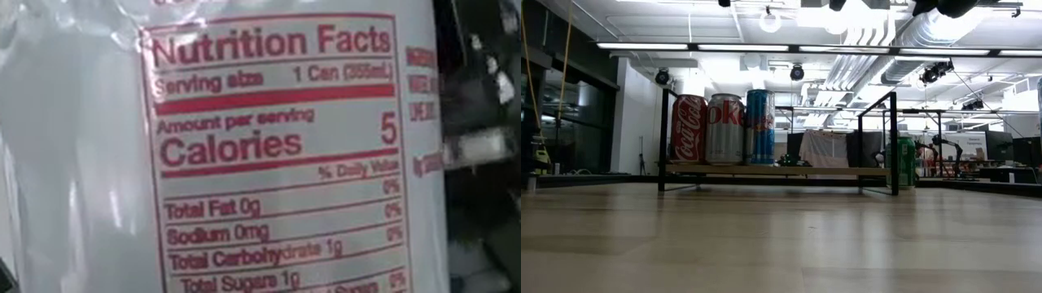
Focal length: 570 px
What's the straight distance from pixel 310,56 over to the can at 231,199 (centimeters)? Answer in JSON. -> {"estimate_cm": 1.9}
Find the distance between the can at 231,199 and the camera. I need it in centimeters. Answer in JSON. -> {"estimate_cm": 6.5}
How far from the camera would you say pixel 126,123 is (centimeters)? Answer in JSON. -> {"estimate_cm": 6.5}
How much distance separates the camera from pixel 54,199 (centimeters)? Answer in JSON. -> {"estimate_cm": 6.8}
